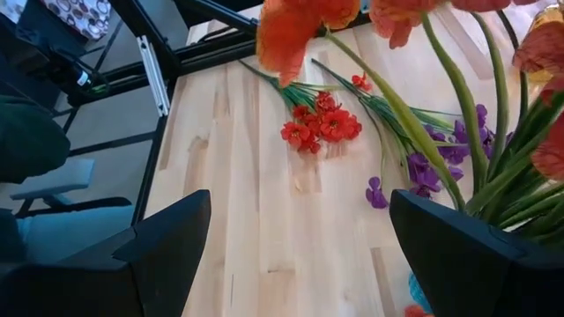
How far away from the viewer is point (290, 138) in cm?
39.3

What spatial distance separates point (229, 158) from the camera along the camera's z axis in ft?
1.486

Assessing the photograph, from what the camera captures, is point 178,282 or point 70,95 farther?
point 70,95

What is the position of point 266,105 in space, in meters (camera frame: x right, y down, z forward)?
(-0.024, -0.087, 0.495)

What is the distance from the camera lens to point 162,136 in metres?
0.530

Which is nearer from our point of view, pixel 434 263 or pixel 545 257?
pixel 545 257

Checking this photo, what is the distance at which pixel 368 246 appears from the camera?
0.323 m

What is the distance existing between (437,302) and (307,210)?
0.942 ft

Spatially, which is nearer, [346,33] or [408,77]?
[408,77]

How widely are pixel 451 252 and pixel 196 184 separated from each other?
0.407 meters

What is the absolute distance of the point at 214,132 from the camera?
494 millimetres

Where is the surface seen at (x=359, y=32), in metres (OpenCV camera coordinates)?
(0.147, -0.228, 0.528)

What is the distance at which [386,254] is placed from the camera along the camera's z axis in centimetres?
31.3

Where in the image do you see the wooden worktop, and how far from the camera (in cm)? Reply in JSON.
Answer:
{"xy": [265, 221], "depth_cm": 37.6}

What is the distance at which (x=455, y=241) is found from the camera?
7.4 centimetres

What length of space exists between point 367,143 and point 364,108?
0.061 metres

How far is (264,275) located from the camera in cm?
33.8

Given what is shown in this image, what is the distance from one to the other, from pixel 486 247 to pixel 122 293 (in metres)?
0.078
